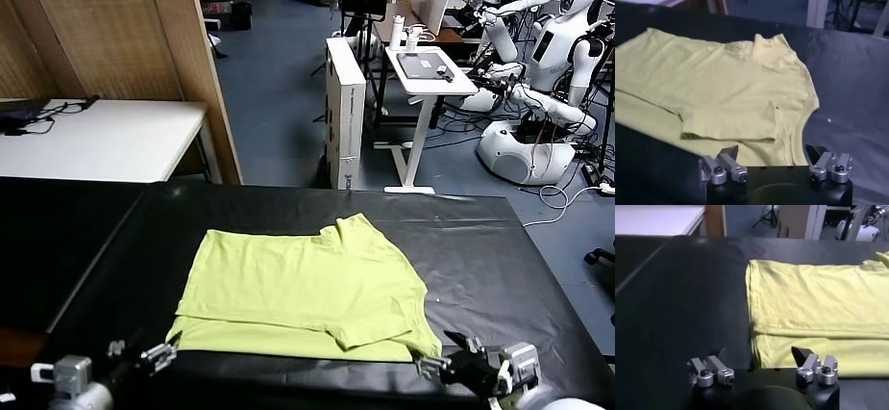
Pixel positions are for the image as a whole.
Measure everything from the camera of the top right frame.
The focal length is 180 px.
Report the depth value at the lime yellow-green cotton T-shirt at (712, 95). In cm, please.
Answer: ~43 cm
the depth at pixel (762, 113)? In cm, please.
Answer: ~38 cm
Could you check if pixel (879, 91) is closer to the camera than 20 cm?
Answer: no
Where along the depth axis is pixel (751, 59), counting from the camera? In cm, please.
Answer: ~52 cm
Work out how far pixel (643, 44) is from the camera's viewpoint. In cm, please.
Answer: ~64 cm
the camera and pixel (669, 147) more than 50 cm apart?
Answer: no
